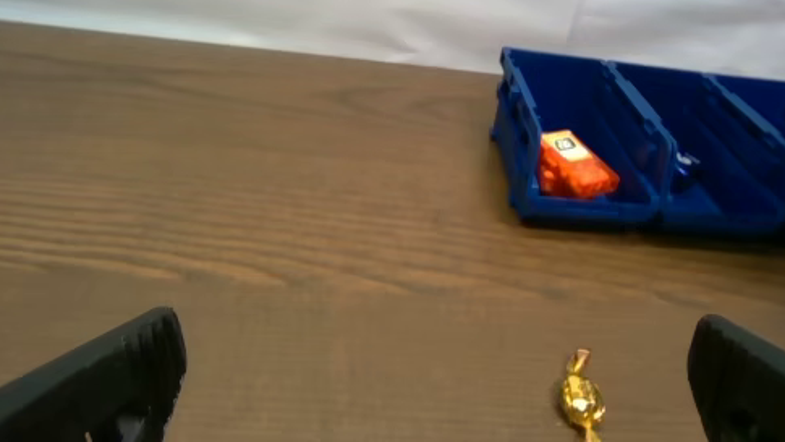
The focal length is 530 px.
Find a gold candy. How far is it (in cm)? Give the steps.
Pixel: (583, 403)
Edge pixels: (560, 403), (599, 392)
Size in pixels = √((599 - 560)² + (403 - 392)²) = 41 px
Actual size ≈ 2.1 cm
Distance from the camera = focal length × actual size / size in pixels = 530 × 2.1 / 41 = 27.1 cm
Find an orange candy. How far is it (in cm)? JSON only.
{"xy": [575, 175], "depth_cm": 38.5}
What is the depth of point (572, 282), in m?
0.352
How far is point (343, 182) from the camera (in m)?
0.412
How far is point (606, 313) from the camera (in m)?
0.333
